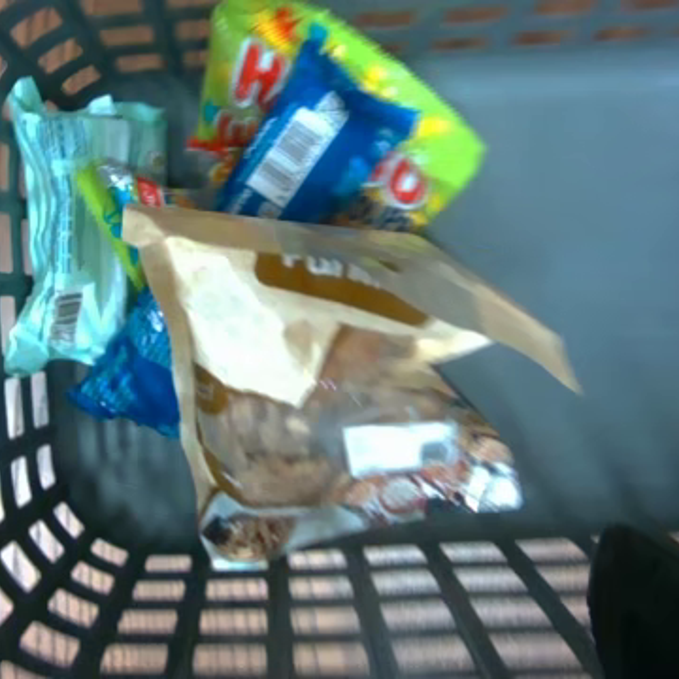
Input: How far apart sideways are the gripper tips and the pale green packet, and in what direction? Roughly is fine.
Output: The left-right offset of the pale green packet with respect to the end effector is 8 centimetres to the left.
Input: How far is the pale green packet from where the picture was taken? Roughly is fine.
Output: The picture puts the pale green packet at a depth of 26 centimetres.
